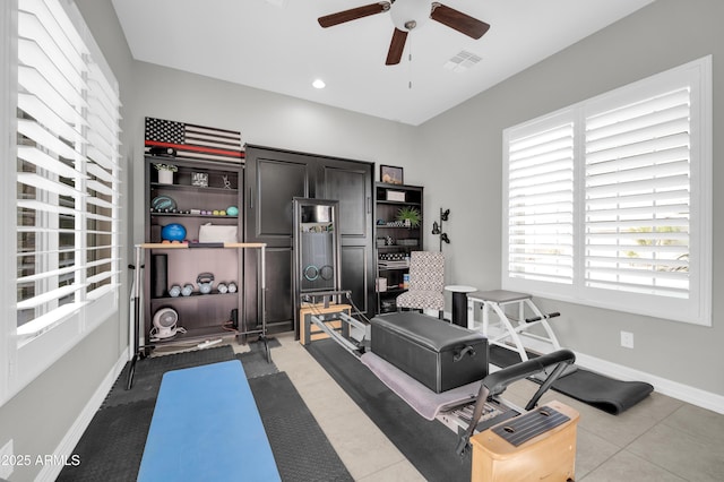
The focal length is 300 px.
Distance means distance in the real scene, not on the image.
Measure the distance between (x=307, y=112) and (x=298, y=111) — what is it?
0.44 feet

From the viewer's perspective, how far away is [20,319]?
149cm

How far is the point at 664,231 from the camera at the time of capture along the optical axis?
8.02 feet

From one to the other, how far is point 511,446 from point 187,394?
1451 millimetres

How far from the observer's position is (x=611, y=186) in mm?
2744

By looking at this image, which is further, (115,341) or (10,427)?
(115,341)

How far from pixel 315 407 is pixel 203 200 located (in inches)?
108

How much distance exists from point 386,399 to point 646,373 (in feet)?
7.26

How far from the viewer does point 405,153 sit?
5223 millimetres

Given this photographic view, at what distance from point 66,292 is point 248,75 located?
10.3ft

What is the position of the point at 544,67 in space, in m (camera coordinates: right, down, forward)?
(2.02, -1.92, 3.33)

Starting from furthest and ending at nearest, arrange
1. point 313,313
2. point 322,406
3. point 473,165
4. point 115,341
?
point 473,165
point 313,313
point 115,341
point 322,406

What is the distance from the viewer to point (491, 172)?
3926mm

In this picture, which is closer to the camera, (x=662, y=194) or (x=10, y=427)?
(x=10, y=427)

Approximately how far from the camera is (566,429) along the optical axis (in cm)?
121

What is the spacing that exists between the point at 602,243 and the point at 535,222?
26.3 inches

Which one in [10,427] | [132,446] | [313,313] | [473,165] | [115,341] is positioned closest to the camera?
[10,427]

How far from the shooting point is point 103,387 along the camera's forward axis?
2.27 meters

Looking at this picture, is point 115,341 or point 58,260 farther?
point 115,341

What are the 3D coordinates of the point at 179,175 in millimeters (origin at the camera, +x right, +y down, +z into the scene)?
(-2126, -757, 3518)

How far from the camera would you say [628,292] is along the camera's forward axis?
2.64 m

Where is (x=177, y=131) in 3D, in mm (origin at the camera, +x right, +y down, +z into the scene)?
(-2126, -1255, 3475)

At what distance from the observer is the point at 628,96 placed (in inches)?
104
